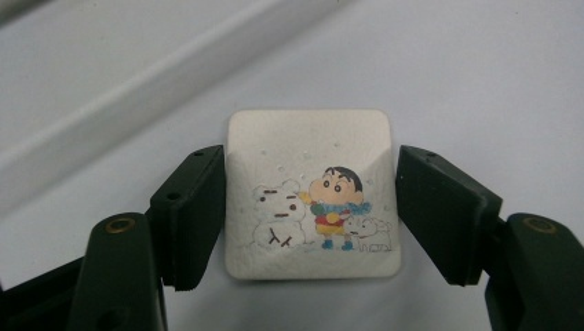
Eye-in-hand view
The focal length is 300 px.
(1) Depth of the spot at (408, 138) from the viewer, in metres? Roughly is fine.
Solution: 0.11 m
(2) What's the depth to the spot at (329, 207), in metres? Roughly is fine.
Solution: 0.10 m
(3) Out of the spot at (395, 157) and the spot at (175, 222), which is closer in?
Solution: the spot at (175, 222)
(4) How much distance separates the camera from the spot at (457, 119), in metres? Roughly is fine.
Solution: 0.11 m
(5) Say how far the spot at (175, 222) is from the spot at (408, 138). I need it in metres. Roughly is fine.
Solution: 0.09 m
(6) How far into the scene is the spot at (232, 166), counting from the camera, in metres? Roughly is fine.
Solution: 0.10 m
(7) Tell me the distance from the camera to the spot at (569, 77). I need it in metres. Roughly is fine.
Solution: 0.12 m
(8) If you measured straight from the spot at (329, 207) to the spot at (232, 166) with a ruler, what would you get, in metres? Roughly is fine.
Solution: 0.04 m
